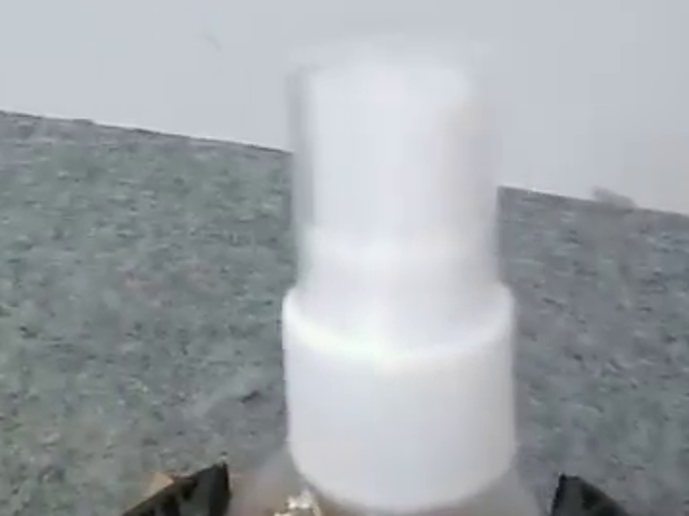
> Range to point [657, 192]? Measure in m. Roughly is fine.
0.30 metres
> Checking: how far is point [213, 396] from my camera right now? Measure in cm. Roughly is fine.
24 centimetres
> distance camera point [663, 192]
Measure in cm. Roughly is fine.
30 centimetres
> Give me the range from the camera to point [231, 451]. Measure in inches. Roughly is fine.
9 inches
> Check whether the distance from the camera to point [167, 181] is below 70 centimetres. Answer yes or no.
yes
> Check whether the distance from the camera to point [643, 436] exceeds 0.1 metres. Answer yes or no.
yes
